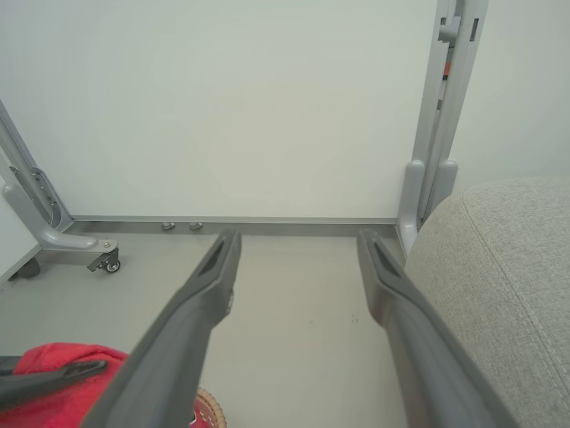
From the lens, the seat located at [561, 285] is about 0.208 m away.
From the viewpoint of this photo, the spot at [274, 254] is 0.744 m away.
Along the camera's viewing axis, the spot at [340, 337] is 0.541 m out.
The depth at the spot at [424, 281] is 0.335 m.
The nearer to the camera, of the spot at [65, 374] and the spot at [117, 293], is the spot at [65, 374].
The direct distance between the seat located at [561, 285] and the spot at [340, 337] works out to 0.391 m.
From the look of it, the spot at [434, 242] is 0.342 m from the camera.
From the look of it, the spot at [304, 257] is 0.724 m from the camera.
